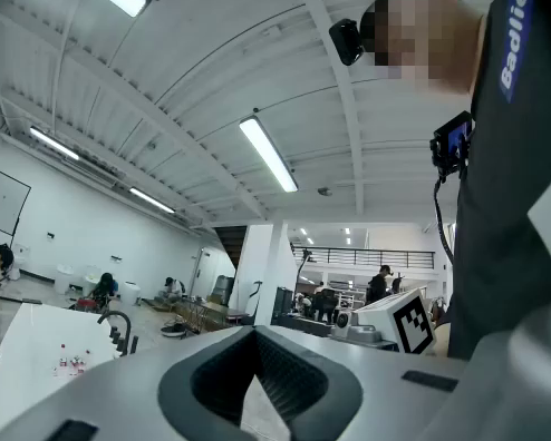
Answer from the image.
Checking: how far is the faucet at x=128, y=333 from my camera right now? 2.1 feet
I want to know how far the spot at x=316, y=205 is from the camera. 10.9 feet
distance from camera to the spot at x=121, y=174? 9.8 feet
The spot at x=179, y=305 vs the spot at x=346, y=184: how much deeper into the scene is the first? 3.7 feet
